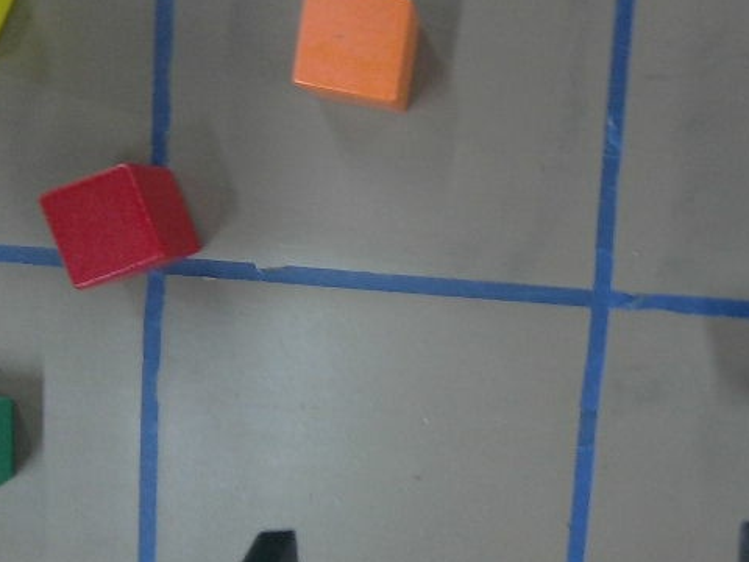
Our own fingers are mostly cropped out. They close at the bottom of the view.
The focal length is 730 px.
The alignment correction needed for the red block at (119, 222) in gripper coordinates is 18 centimeters left and 6 centimeters up.
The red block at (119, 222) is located 27 centimeters from the end effector's fingertips.
